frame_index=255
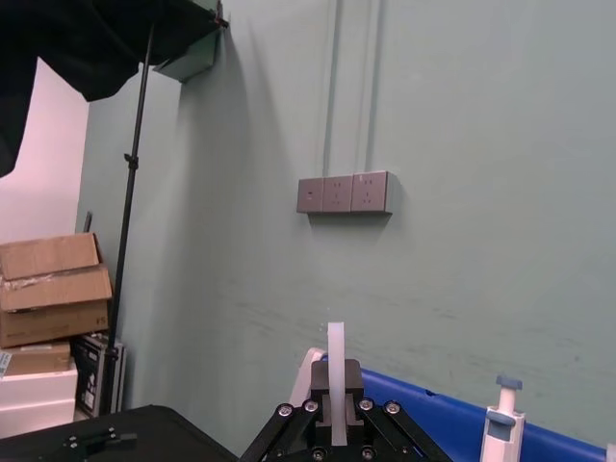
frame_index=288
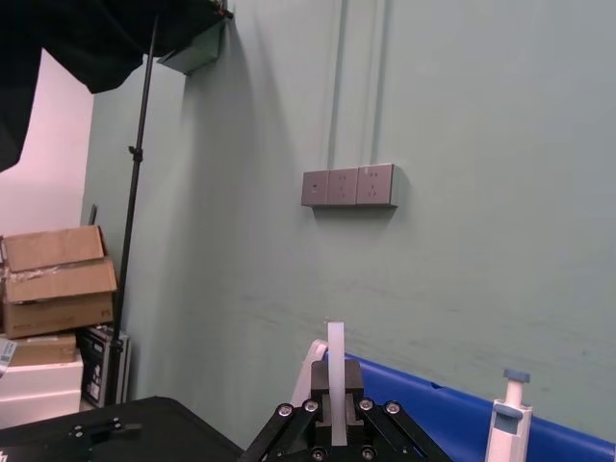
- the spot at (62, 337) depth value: 1.563 m
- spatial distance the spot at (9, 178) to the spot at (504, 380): 2.579 m
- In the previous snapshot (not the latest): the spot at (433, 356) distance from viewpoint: 0.734 m
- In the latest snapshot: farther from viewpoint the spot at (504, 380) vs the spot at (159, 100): the spot at (159, 100)
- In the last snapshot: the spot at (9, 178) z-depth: 2.117 m
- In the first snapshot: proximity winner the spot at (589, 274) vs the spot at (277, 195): the spot at (589, 274)
